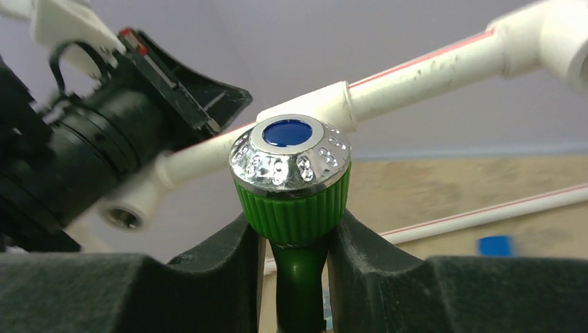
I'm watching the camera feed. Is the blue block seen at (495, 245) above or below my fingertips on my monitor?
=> In the photo, the blue block seen at (495, 245) is below the fingertips.
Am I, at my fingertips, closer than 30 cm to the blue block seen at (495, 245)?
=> No.
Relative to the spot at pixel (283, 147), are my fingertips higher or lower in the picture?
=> In the picture, the fingertips appear lower than the spot at pixel (283, 147).
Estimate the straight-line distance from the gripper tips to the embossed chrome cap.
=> It's 6.5 cm.
